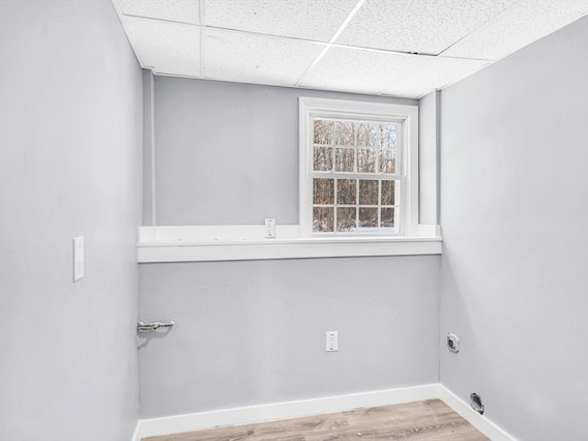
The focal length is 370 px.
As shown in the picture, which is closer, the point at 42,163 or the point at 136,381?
the point at 42,163

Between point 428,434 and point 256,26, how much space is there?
2466 millimetres

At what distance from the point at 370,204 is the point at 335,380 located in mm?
1298

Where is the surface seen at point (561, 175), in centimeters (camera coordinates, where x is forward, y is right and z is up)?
(171, 125, 21)

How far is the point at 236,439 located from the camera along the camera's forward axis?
221cm

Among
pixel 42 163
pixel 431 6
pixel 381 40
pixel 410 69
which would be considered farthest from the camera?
pixel 410 69

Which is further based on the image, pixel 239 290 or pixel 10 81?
pixel 239 290

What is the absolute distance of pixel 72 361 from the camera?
1.14m

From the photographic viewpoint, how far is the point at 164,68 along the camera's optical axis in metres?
2.32

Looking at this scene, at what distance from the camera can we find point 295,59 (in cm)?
215

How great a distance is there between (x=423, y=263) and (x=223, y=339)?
147cm

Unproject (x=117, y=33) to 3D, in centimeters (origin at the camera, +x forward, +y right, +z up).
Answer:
(170, -79, 84)

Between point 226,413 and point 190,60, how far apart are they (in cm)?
215

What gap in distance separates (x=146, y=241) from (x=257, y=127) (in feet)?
3.41

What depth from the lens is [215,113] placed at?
251 centimetres

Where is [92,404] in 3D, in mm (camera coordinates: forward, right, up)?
(1337, -709, -648)

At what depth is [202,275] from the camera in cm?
233

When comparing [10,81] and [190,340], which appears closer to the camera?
[10,81]

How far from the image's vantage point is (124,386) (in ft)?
6.13

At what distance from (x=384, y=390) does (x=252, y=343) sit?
3.29ft

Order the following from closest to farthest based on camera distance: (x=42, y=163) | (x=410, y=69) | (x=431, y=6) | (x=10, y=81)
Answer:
(x=10, y=81) < (x=42, y=163) < (x=431, y=6) < (x=410, y=69)

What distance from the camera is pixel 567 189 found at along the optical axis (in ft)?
5.51

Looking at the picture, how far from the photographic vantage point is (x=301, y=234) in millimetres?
2660
